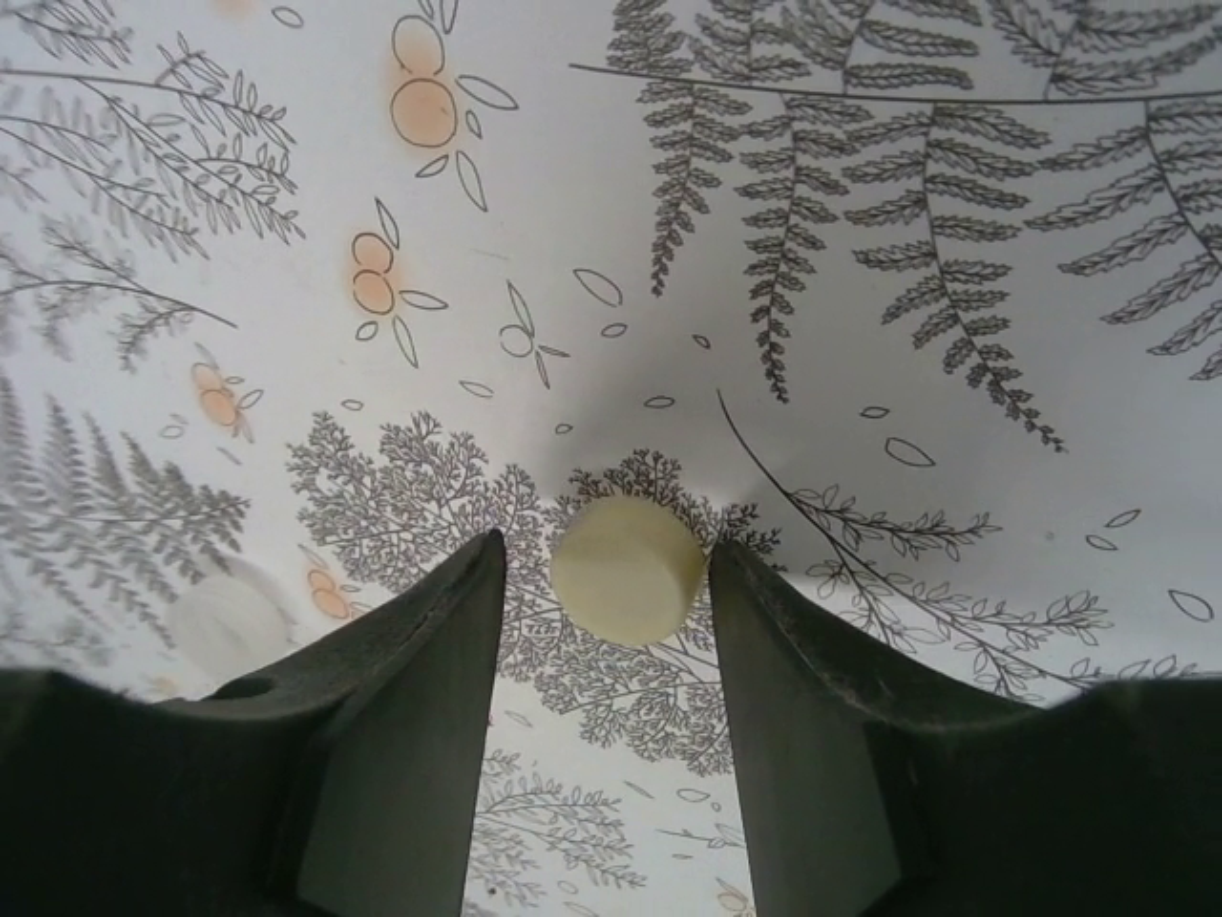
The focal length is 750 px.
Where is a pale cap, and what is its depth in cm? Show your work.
Position in the image: (629, 570)
Opposite edges: (561, 537), (693, 603)
Apparent size = √((693 − 561)² + (603 − 537)²) = 148 px
True size ≈ 2.9 cm
Distance = focal length × true size / apparent size = 750 × 2.9 / 148 = 14.7 cm
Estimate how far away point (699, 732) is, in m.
0.178
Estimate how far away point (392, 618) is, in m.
0.099
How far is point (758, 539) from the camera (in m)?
0.145
